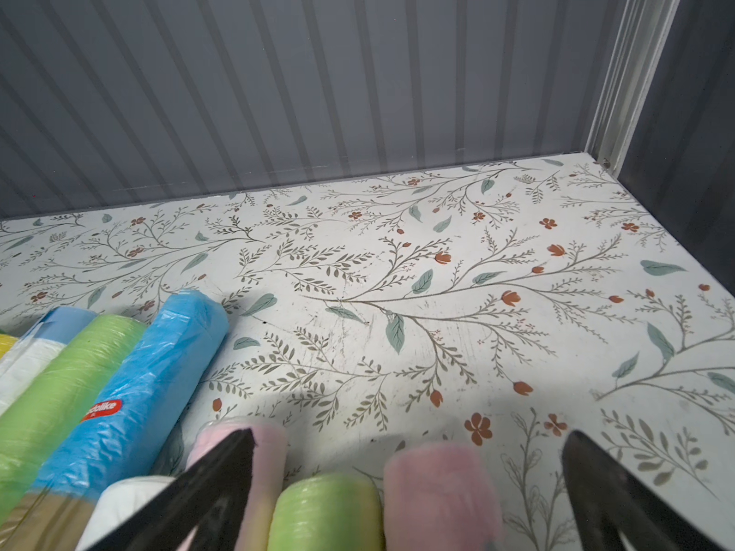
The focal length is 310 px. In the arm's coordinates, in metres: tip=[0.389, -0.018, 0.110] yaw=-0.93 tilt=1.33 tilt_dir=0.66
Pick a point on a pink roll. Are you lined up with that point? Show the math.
Pink roll: at (442, 494)
Where the gripper would land if it went straight down: (422, 504)
Offset right in the picture: about 0.008 m
Offset up in the picture: about 0.003 m
Picture right, in the arm's axes = (cos(yaw), sin(yaw)) = (cos(-0.93), sin(-0.93)) = (0.598, -0.802)
Picture up, in the arm's axes = (-sin(yaw), cos(yaw)) = (0.802, 0.598)
Move = offset right * picture right + offset up * picture up = 0.008 * (0.598, -0.802) + 0.003 * (0.802, 0.598) = (0.007, -0.005) m
Target = tip + move = (0.389, -0.018) + (0.007, -0.005) = (0.396, -0.023) m
Distance to move = sqrt(0.007^2 + (-0.005)^2) = 0.009 m
Lined up (within 0.02 m)? 0.009 < 0.02, so yes
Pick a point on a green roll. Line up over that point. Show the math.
Green roll: at (326, 512)
Where the gripper would land if it went straight down: (422, 504)
Offset right in the picture: about -0.041 m
Offset up in the picture: about -0.002 m
Picture right, in the arm's axes = (cos(yaw), sin(yaw)) = (cos(-0.93), sin(-0.93)) = (0.598, -0.802)
Picture up, in the arm's axes = (-sin(yaw), cos(yaw)) = (0.802, 0.598)
Move = offset right * picture right + offset up * picture up = -0.041 * (0.598, -0.802) + (-0.002) * (0.802, 0.598) = (-0.026, 0.032) m
Target = tip + move = (0.389, -0.018) + (-0.026, 0.032) = (0.363, 0.014) m
Distance to move = sqrt((-0.026)^2 + 0.032^2) = 0.041 m
Lined up before the move (within 0.02 m)? 0.041 >= 0.02, so no
